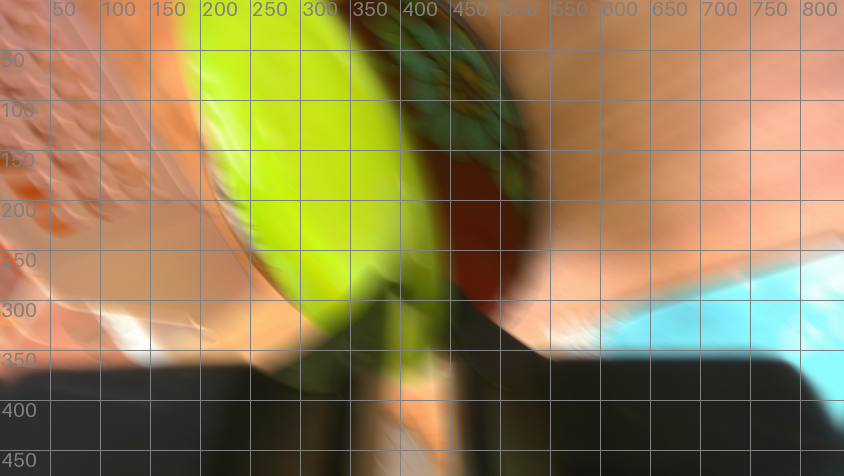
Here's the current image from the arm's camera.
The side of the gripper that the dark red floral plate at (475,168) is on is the right.
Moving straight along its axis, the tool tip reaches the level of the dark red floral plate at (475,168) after 2.5 centimeters.
